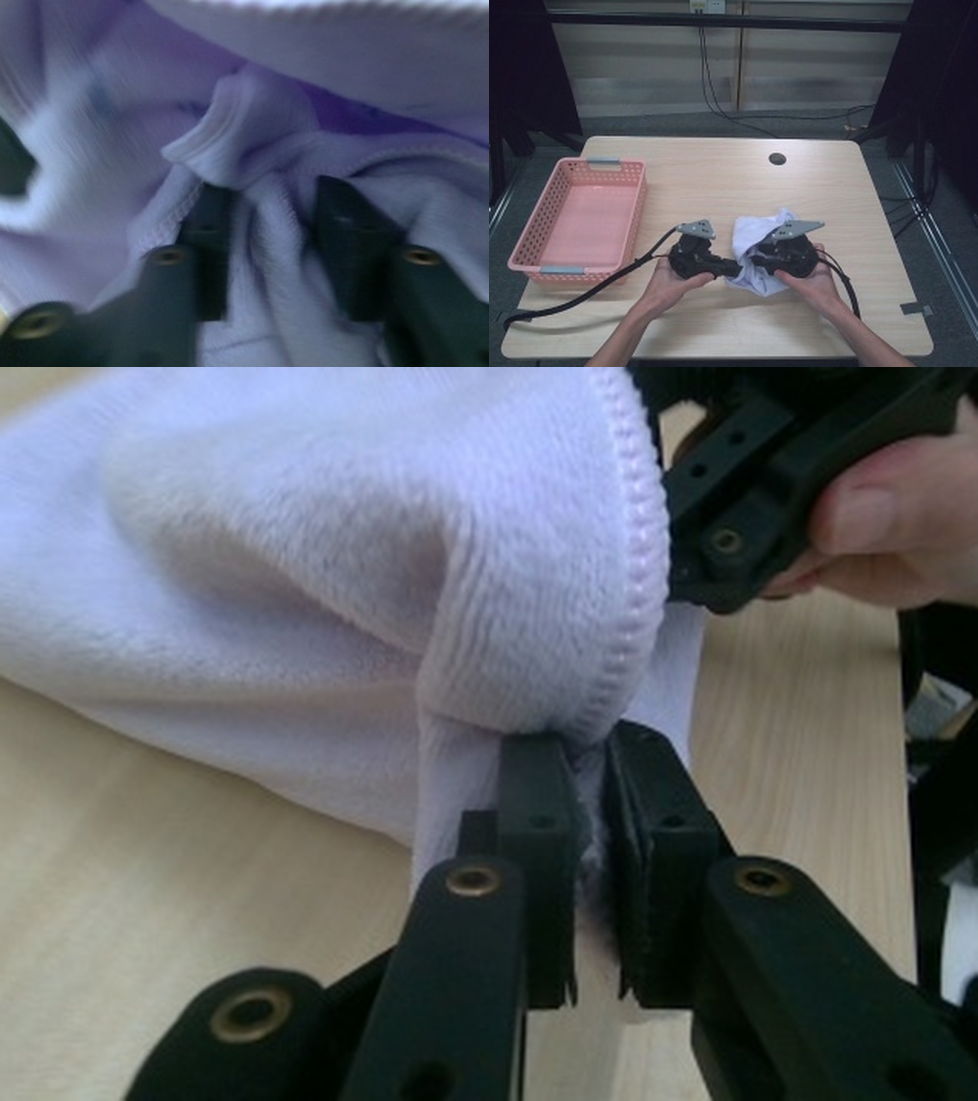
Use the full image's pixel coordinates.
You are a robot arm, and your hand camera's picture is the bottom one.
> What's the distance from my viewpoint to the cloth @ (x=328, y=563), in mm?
That's 100 millimetres.
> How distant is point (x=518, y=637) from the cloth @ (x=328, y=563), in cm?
About 3.2 centimetres.
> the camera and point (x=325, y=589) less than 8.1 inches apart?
yes
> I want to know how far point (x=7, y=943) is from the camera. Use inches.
It's about 5.4 inches away.
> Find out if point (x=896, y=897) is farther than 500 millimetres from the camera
no
